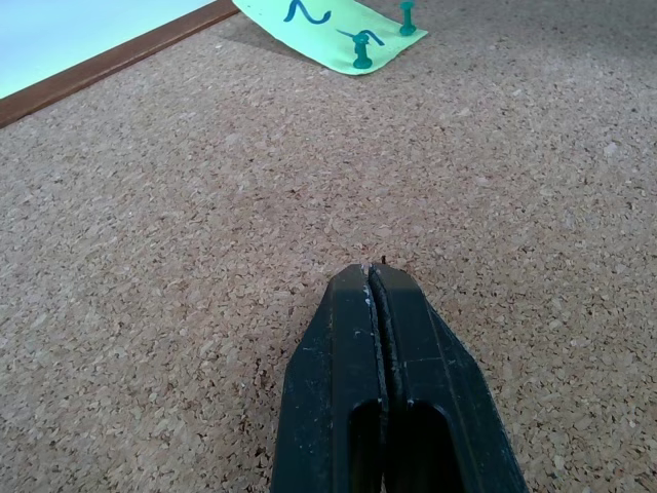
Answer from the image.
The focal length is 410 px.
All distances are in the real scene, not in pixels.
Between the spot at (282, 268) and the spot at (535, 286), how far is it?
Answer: Approx. 2.7 inches.
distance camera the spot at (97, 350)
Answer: Approx. 4.0 inches.
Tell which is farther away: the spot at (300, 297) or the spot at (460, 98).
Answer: The spot at (460, 98).
